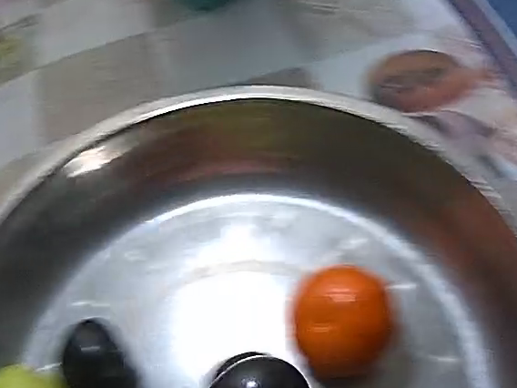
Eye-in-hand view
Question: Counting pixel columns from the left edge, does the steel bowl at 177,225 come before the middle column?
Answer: Yes.

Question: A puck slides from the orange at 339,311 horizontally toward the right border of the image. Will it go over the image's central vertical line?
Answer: No.

